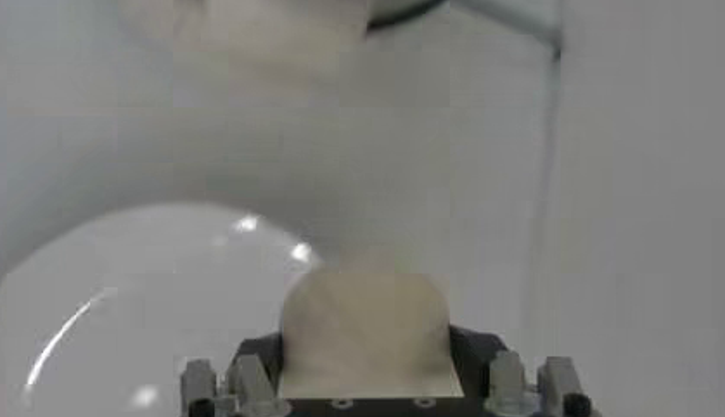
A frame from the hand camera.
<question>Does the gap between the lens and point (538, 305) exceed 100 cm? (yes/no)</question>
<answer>No</answer>
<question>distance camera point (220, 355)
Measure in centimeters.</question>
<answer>44.2</answer>
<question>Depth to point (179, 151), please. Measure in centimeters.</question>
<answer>44.2</answer>
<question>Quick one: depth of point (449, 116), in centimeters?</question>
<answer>54.4</answer>
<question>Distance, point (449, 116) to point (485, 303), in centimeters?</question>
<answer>18.1</answer>
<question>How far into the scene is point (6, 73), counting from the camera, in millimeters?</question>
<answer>396</answer>
